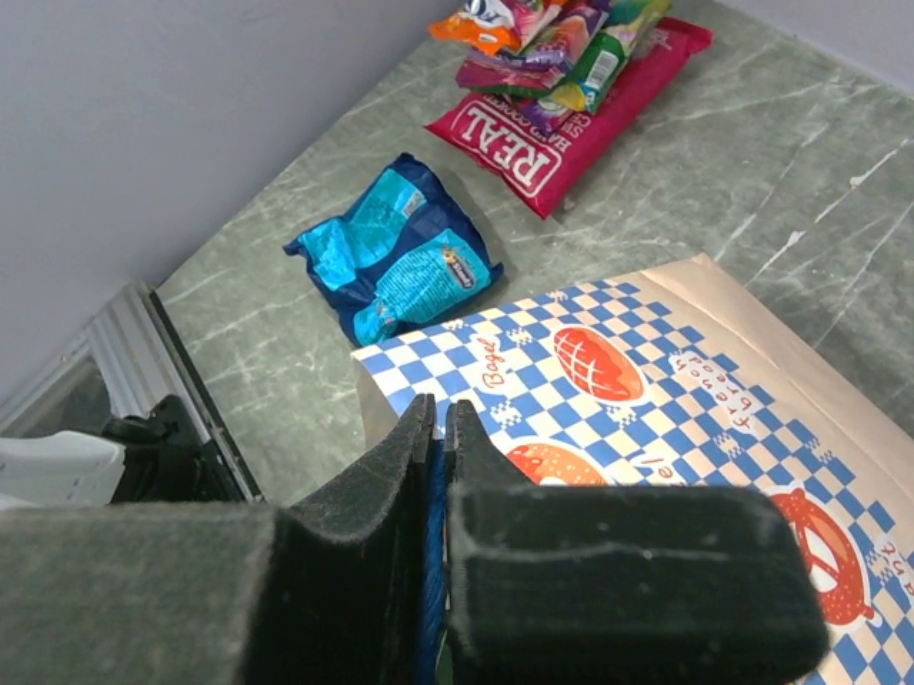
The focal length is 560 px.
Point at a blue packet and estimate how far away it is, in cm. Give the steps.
Pixel: (394, 263)
Edge pixels: (330, 305), (461, 208)
Span in the image = √((461 − 330)² + (305 − 208)²) = 163 px
True span ≈ 16.6 cm
Distance = focal length × true span / span in the image = 560 × 16.6 / 163 = 57.0 cm
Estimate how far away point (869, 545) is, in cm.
25.0
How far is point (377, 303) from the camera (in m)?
0.54
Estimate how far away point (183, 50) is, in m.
0.59
